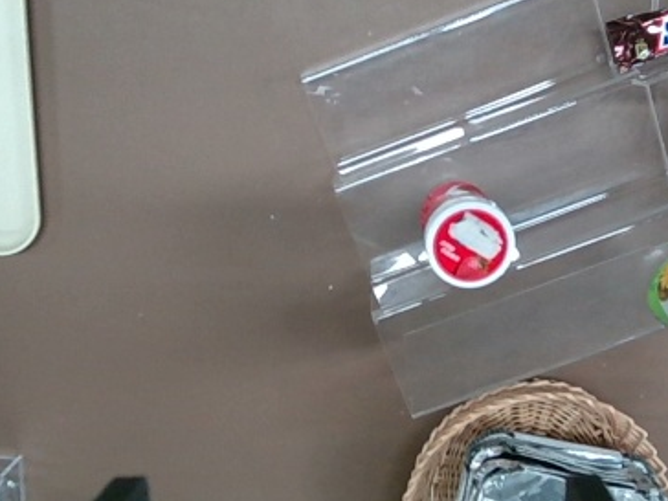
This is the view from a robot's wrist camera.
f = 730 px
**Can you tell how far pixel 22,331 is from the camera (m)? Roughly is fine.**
Somewhere near 0.63 m.

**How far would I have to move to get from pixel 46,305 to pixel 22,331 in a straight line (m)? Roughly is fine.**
About 0.03 m apart.

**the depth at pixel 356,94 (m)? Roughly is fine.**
The depth is 0.55 m.

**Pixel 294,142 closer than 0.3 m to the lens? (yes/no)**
No.

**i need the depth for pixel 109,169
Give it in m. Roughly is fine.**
Looks like 0.59 m.

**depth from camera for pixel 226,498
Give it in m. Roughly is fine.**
Roughly 0.66 m from the viewpoint.

